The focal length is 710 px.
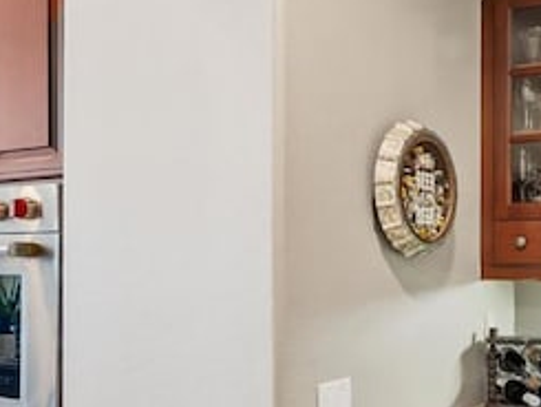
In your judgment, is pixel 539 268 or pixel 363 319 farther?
pixel 539 268

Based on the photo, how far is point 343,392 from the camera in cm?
167

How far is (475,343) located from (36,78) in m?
1.56

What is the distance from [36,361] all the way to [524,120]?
5.51ft

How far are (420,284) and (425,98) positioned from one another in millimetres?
550

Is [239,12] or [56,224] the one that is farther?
[56,224]

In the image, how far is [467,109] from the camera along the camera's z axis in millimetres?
2321

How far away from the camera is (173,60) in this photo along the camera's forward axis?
175cm

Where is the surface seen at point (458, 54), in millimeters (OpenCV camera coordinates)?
(613, -484, 2285)

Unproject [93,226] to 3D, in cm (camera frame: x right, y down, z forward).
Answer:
(-42, 7, 188)

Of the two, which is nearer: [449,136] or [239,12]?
[239,12]

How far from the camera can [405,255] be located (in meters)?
1.94

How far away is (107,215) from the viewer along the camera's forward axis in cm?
185

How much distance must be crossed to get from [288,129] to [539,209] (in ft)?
3.69

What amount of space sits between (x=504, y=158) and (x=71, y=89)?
135 centimetres

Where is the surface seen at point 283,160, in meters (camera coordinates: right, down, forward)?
(0.04, -0.09, 1.55)

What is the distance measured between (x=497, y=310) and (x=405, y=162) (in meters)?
0.90

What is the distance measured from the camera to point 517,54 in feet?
7.82

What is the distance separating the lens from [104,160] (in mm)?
1871

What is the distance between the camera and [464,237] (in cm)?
228

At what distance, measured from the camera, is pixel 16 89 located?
224 centimetres

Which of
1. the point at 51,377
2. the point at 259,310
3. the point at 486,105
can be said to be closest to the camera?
the point at 259,310

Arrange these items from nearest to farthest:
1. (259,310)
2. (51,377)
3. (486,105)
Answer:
1. (259,310)
2. (51,377)
3. (486,105)
